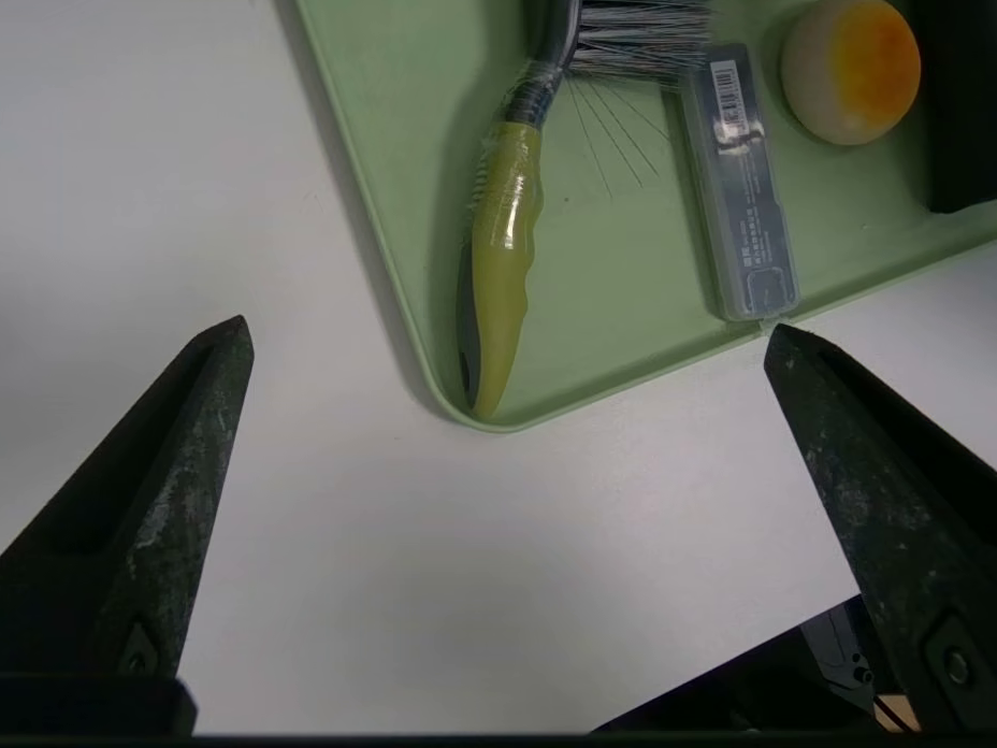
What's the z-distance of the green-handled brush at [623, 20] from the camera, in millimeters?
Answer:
278 millimeters
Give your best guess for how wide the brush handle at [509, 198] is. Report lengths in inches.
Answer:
0.9 inches
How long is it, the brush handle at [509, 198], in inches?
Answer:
4.6 inches
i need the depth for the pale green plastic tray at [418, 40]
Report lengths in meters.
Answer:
0.294 meters
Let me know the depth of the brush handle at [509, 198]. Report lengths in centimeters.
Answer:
27.0 centimeters
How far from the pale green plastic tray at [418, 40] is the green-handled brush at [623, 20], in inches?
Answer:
3.3 inches
